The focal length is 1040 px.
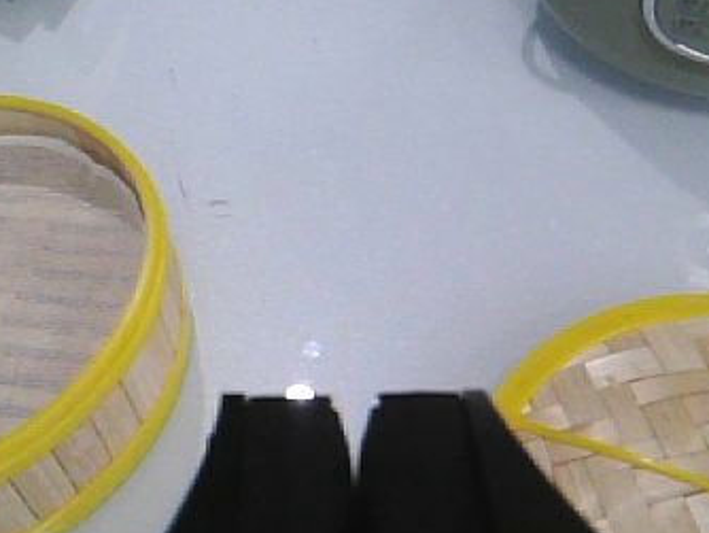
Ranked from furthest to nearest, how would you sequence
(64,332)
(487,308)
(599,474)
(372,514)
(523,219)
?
1. (523,219)
2. (487,308)
3. (64,332)
4. (599,474)
5. (372,514)

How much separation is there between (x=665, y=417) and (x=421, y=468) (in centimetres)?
32.9

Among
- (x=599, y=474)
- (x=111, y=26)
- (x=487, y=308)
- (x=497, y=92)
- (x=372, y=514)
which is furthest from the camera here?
(x=111, y=26)

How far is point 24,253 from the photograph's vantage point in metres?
0.482

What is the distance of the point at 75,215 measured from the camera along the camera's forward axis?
0.495 metres

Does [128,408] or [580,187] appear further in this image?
[580,187]

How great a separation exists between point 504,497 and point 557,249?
42.0 cm

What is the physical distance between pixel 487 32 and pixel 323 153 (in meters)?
0.133

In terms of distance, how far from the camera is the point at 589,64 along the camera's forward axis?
58.3cm

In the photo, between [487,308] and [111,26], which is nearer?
[487,308]

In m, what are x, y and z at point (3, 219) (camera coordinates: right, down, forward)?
(-0.167, -0.022, 0.496)

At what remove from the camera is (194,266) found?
51.1cm

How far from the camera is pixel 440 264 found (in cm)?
50.3

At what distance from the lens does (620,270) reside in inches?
19.46

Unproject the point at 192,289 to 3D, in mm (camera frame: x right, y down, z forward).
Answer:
(-78, 11, 502)

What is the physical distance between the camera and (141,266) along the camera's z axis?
46.3 centimetres

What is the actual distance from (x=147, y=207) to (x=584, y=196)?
0.218m

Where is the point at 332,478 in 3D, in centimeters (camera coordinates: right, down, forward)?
(-0.2, 2.0, 9.9)

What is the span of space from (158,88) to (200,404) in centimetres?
21.6

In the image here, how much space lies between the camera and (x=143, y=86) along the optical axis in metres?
0.597

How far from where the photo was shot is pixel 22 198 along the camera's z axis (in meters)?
0.504

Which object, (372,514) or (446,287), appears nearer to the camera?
(372,514)

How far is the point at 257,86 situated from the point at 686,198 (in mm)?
242
